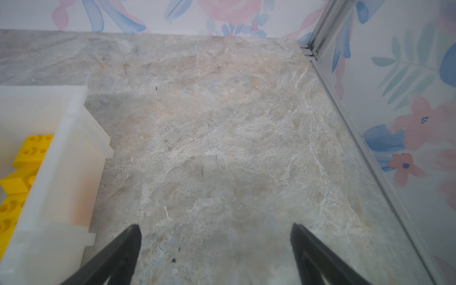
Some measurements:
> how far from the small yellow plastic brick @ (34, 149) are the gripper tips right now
23.1 cm
